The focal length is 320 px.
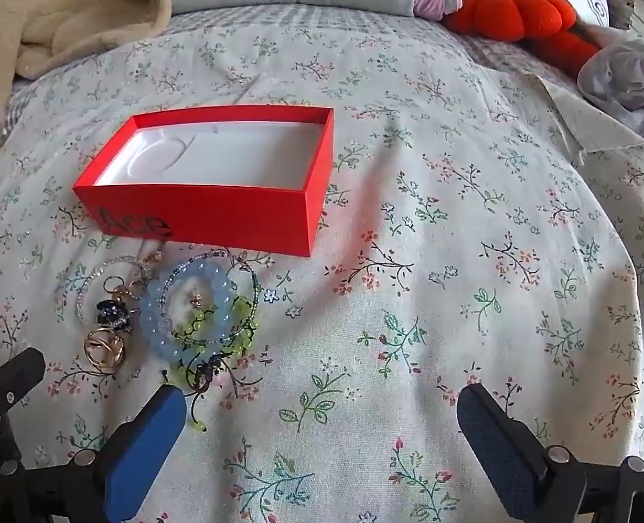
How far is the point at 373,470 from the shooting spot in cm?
13.7

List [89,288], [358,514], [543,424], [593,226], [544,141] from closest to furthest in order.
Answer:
[358,514] → [543,424] → [89,288] → [593,226] → [544,141]

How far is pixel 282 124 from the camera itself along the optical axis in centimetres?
22.6

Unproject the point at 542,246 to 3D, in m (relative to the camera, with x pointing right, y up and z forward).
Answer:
(0.186, 0.018, 0.227)

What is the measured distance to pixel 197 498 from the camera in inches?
4.76

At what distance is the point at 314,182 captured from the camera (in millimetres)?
189

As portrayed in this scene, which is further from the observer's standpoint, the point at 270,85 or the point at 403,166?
the point at 270,85

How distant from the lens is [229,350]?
174mm

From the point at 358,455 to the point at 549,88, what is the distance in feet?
1.767

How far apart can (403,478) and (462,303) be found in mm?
116

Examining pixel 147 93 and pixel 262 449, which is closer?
pixel 262 449

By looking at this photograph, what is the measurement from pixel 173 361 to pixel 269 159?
0.143 meters

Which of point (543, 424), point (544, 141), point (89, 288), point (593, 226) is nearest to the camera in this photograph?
point (543, 424)

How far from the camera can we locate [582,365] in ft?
0.547

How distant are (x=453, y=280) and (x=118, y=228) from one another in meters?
0.255

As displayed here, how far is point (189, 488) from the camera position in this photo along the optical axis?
124 millimetres

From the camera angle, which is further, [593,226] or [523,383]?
[593,226]

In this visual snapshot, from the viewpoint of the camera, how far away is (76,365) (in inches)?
6.48

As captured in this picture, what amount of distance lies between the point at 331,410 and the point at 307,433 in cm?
1.8

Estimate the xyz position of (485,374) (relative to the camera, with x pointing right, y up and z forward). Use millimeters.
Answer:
(101, -67, 172)

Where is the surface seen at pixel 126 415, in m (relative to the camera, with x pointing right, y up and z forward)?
(-0.111, -0.083, 0.142)

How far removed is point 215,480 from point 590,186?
18.63 inches

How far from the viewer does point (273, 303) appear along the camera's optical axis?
0.642 ft
